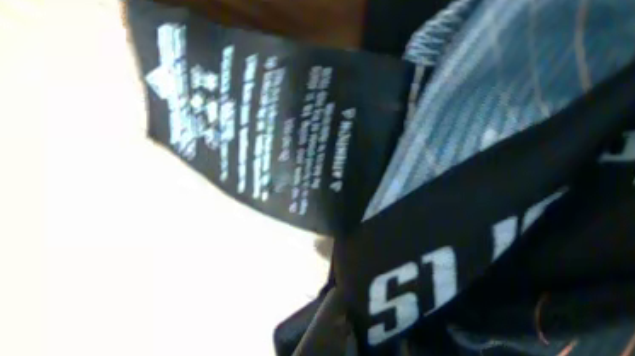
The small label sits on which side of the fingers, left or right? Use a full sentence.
To center on the small label, the arm must translate left.
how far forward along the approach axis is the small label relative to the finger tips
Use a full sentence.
The forward distance from the fingertips along the tool axis to the small label is 18mm.
